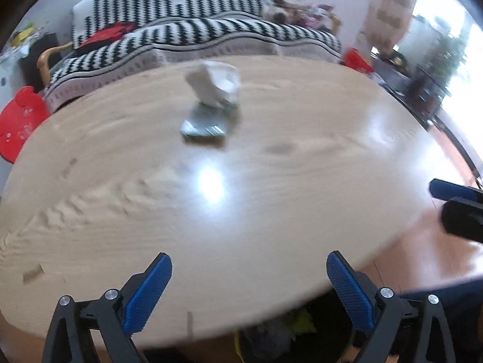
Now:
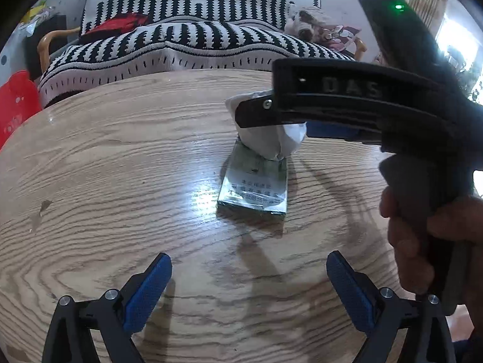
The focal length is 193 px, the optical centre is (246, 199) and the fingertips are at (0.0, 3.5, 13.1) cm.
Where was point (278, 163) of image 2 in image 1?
[222, 109]
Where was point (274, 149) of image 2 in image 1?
[213, 98]
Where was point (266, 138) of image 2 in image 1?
[207, 91]
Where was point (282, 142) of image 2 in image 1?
[215, 90]
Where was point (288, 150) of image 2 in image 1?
[220, 96]
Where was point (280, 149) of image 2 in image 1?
[216, 96]
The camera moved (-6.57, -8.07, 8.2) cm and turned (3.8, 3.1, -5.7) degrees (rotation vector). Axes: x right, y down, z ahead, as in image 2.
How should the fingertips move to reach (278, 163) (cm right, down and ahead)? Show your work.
In image 1: (222, 109)
Lens distortion: small
With the camera's turn undone = (222, 109) rotated by (-3.8, -3.1, 5.7) degrees = (220, 121)
Shift in x = 220 - 278 = -58 px
Pixels from centre = 220 - 246 = -26 px
Depth = (focal length * move right - pixels from centre * move ahead) / shift = (193 * (-6.57) - (-26) * 8.2) / (-58) = (-1268.01 - (-213.2)) / (-58) = -1054.81 / (-58) = 18.2 cm
Right of the camera = (x - centre x) * depth / focal length = (278 - 246) * 18.2 / 193 = 3.0 cm
Down from the camera = (y - centre y) * depth / focal length = (163 - 199) * 18.2 / 193 = -3.4 cm
From the fingertips = (right, down, depth) - fingertips = (3.0, -3.4, 18.2) - (0.0, 3.5, 13.1) = (3.0, -6.9, 5.1) cm
Between the fingers? no
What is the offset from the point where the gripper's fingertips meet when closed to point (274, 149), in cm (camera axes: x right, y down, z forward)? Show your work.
In image 1: (213, 98)
Lens distortion: too large to triangulate
Depth by eye ≈ 15.4 cm
Right of the camera = (x - centre x) * depth / focal length = (274 - 246) * 15.4 / 193 = 2.2 cm
Down from the camera = (y - centre y) * depth / focal length = (149 - 199) * 15.4 / 193 = -4.0 cm
From the fingertips = (right, down, depth) - fingertips = (2.2, -4.0, 15.4) - (0.0, 3.5, 13.1) = (2.2, -7.5, 2.3) cm
Between the fingers? no
